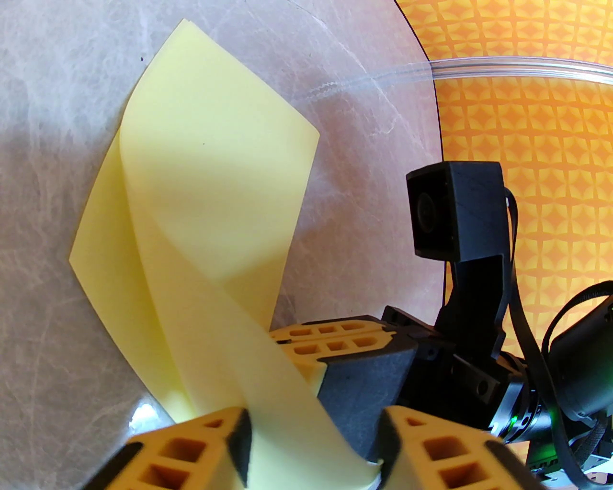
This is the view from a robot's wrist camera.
- please estimate depth for the spot at pixel (x=204, y=269)
Roughly is fine.
- ~116 millimetres
- Find the distance between the spot at pixel (x=220, y=212) and the camera. Roughly is fine.
- ~122 millimetres
- For this image, determine the depth of the spot at pixel (x=79, y=57). Roughly is fine.
- ~63 millimetres
